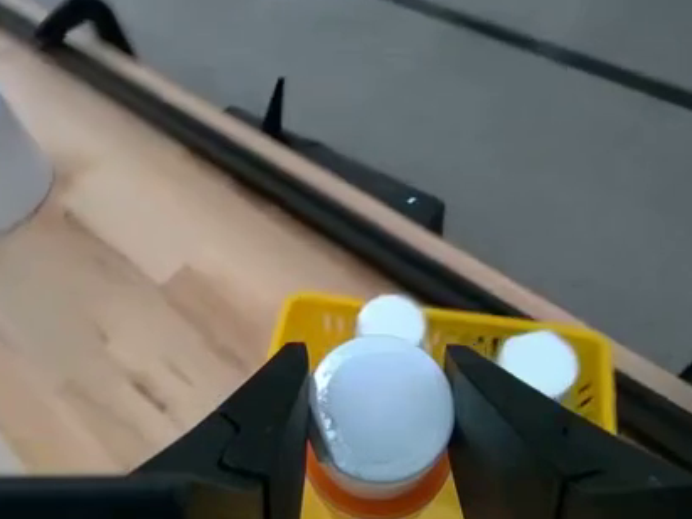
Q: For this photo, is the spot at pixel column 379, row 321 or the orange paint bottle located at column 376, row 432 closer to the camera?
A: the orange paint bottle located at column 376, row 432
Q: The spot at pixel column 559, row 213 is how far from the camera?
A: approx. 55.5 inches
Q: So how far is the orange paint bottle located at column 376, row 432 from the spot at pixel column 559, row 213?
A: approx. 56.4 inches
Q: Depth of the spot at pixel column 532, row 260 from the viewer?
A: approx. 52.6 inches
